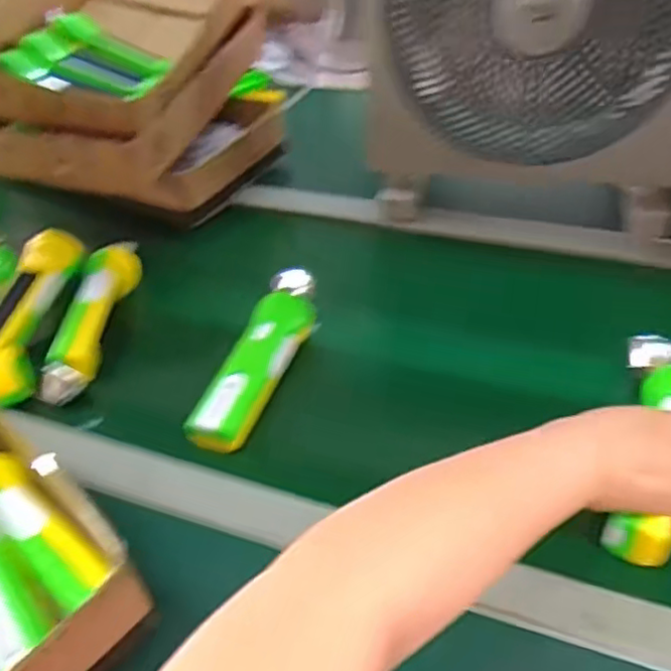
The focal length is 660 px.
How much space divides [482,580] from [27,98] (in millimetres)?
703

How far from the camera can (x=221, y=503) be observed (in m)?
0.538

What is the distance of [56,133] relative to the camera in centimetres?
71.9

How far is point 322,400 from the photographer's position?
104.6cm

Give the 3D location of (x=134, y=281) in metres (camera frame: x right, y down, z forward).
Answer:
(-0.215, -0.058, 0.711)

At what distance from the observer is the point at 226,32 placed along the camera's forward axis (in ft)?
2.849

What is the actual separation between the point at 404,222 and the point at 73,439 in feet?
1.423

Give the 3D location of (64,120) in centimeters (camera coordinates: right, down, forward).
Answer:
(-28.8, -22.9, 70.7)

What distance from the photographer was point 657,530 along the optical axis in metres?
0.431

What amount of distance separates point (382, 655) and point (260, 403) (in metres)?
0.356

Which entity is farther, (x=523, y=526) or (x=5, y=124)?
(x=5, y=124)

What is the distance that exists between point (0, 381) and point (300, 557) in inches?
16.32

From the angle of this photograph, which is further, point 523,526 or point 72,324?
point 72,324

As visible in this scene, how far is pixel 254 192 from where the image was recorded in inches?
34.37

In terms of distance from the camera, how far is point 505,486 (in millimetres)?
311

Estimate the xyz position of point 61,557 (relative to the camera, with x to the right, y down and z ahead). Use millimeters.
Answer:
(-171, 139, 415)

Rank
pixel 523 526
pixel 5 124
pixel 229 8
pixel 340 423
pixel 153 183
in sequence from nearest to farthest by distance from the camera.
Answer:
pixel 523 526 < pixel 5 124 < pixel 153 183 < pixel 229 8 < pixel 340 423

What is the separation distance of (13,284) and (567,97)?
0.612 m

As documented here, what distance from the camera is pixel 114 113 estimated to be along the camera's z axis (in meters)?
0.706

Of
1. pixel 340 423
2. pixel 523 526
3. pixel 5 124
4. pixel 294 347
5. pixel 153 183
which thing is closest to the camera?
pixel 523 526

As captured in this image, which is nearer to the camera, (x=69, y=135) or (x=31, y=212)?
(x=69, y=135)

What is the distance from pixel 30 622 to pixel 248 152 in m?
0.629

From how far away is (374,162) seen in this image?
0.804 metres
